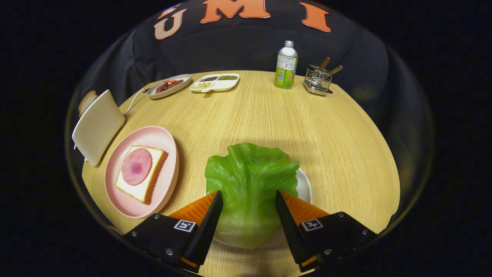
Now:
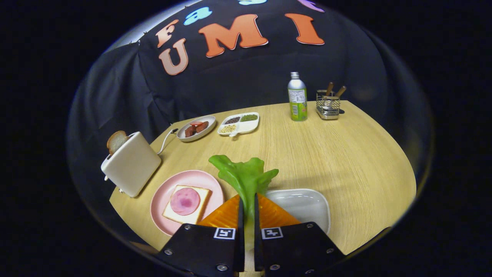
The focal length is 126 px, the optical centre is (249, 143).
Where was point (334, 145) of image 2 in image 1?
[319, 118]
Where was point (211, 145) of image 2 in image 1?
[180, 101]
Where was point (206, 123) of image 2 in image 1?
[180, 81]
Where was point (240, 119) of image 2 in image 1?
[217, 78]
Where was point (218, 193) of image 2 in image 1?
[173, 155]
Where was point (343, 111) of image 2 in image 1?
[331, 92]
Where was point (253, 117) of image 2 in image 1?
[232, 78]
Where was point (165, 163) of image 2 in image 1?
[128, 123]
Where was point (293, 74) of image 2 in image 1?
[287, 42]
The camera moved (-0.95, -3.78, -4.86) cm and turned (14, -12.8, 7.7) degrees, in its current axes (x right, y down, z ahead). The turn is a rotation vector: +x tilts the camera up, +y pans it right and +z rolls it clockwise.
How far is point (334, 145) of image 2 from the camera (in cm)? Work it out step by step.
In image 1: (319, 118)
Lens distortion: too large to triangulate
Depth ≈ 28.1 cm
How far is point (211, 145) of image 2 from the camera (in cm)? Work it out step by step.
In image 1: (180, 101)
Lens distortion: too large to triangulate
Depth ≈ 42.4 cm
